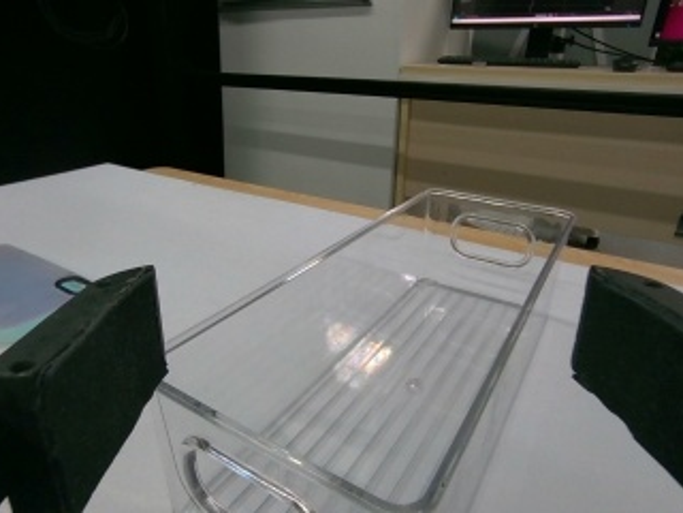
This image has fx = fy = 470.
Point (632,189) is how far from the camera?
Around 1246 mm.
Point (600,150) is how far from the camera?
Around 1252 mm.
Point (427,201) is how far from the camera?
Around 320 mm.
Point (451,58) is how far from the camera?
Around 1577 mm.
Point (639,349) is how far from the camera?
Around 79 mm.
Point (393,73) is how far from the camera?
Around 1413 mm.
